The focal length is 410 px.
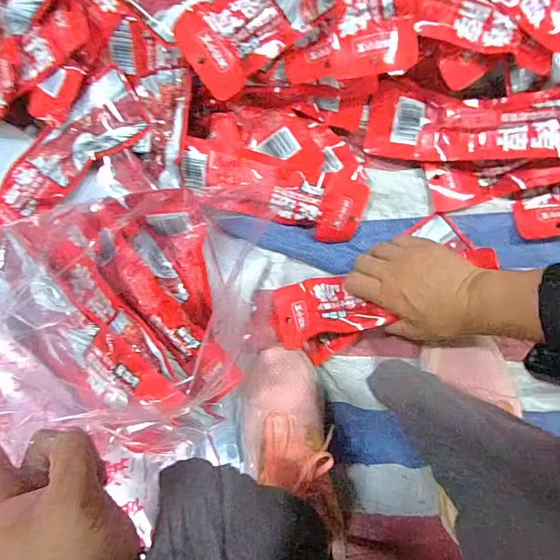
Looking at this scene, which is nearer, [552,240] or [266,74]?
[266,74]

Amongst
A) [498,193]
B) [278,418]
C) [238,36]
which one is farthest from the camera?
[498,193]

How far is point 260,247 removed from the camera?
1.560 ft

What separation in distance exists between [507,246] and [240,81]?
35.0 cm

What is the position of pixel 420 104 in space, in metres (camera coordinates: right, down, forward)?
(0.154, -0.193, 0.457)

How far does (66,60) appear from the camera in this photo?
16.63 inches

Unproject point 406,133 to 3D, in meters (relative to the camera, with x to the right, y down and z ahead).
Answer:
(0.141, -0.164, 0.463)

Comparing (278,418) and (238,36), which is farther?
(278,418)

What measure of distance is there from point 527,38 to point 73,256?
49.2 centimetres

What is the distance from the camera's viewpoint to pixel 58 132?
0.452 metres

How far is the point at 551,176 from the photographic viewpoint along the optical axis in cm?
45.9

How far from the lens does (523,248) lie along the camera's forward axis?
1.580 feet

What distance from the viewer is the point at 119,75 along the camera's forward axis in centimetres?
43.0

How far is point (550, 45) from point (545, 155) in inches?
4.06

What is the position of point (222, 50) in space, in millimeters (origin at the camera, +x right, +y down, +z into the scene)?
(-53, -210, 373)

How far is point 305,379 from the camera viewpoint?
0.444 metres

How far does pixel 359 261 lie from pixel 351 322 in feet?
0.226

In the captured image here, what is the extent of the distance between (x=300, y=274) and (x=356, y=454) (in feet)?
0.740

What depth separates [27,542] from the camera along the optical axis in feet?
0.655

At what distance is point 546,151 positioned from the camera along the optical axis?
0.431m

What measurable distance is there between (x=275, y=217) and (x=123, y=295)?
0.612 feet

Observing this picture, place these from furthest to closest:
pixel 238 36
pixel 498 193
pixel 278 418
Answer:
pixel 498 193 > pixel 278 418 > pixel 238 36
